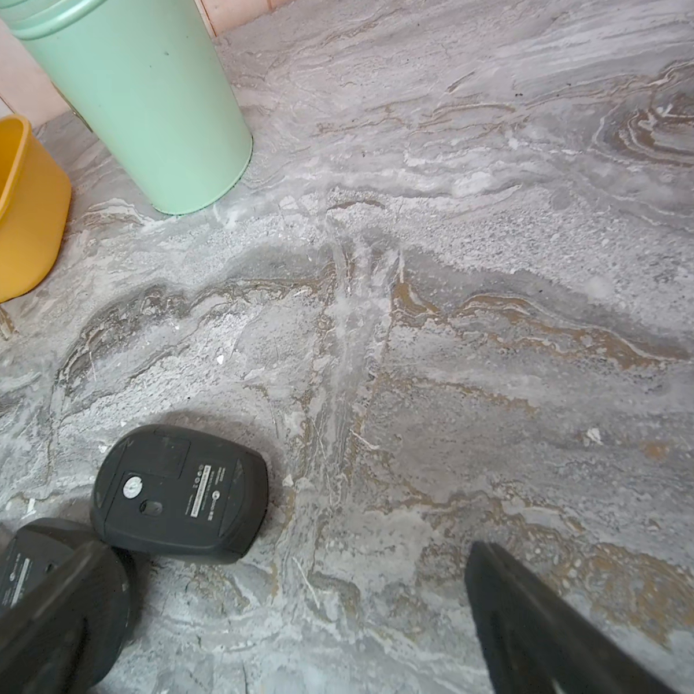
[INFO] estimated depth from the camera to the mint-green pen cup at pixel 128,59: 24 centimetres.
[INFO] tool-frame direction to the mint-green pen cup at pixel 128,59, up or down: Up.
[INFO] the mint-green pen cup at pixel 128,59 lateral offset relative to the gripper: 10 centimetres to the left.
